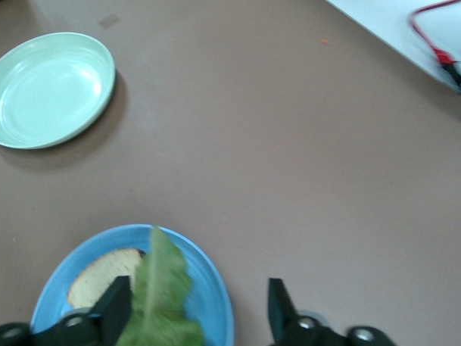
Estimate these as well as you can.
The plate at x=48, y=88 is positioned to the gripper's left.
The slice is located 19 cm from the end effector's fingertips.
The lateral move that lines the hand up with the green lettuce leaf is 5 cm left.
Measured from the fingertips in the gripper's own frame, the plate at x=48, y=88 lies 24 cm left, 17 cm up and 28 cm forward.
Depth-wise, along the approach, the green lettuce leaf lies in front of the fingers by 9 cm.
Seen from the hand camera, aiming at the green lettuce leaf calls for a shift down.
